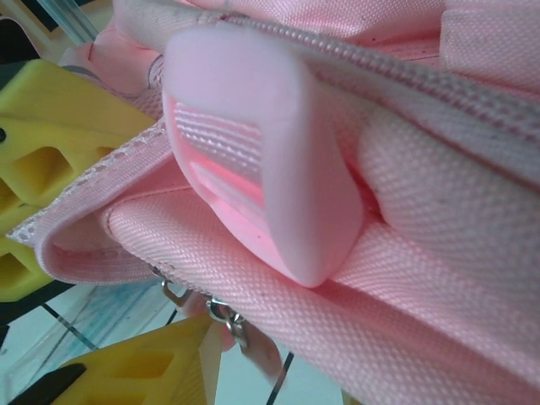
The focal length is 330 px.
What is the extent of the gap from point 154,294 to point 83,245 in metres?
0.195

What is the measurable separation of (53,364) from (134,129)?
0.897 feet

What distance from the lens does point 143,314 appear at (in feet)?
0.855

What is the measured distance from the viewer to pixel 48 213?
0.078 m

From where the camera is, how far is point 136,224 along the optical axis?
0.071m

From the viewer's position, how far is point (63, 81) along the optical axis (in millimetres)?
86

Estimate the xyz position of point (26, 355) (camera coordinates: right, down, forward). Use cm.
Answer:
(-21.3, 13.1, 28.9)

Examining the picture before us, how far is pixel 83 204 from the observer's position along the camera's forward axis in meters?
0.075

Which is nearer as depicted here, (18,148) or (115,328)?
(18,148)

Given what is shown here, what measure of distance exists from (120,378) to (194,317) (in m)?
0.027

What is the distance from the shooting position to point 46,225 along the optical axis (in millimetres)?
79

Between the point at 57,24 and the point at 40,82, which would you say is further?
the point at 57,24

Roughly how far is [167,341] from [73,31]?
30.84 inches

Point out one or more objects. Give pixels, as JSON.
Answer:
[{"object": "pale pink plastic buckle", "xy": [270, 169]}]

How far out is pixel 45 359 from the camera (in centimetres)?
27.7

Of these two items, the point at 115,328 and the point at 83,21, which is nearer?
the point at 115,328

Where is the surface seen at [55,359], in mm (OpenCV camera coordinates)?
(-177, 127, 272)

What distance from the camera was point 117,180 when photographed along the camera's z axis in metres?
0.073
